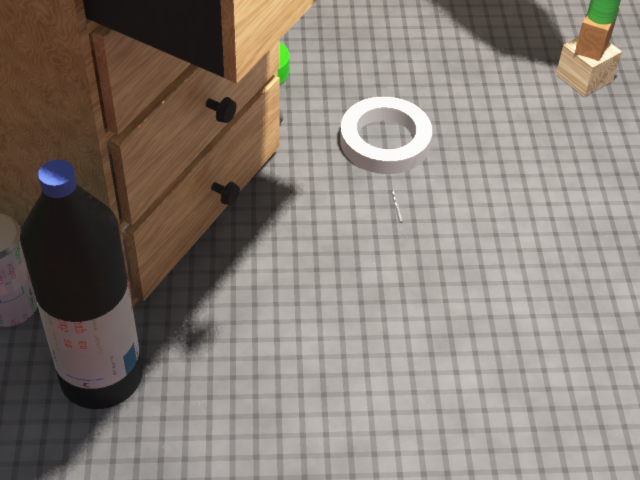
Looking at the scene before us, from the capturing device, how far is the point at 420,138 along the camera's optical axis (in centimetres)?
139.1

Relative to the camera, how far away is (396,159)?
136.6 cm

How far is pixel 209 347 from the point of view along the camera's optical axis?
1.21 metres

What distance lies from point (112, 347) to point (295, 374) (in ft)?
0.68

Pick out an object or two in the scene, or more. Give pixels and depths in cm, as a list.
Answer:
- cube (587, 68): 145.3 cm
- bottle (82, 290): 100.3 cm

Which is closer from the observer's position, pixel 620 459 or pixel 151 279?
pixel 620 459

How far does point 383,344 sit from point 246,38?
45.7 centimetres

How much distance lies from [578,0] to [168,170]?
75.7 centimetres

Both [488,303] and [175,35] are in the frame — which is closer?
[175,35]

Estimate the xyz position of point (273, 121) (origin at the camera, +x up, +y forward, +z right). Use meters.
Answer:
(0.143, 1.343, -0.056)

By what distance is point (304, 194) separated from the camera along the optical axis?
1357mm

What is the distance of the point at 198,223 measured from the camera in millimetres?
1274

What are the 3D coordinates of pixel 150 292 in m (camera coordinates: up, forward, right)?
(-0.058, 1.238, -0.188)

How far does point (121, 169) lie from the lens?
1.07 meters

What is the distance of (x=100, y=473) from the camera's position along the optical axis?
1109mm

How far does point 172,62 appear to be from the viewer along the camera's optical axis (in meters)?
1.07

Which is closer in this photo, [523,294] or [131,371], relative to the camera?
[131,371]

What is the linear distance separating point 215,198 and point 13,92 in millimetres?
303
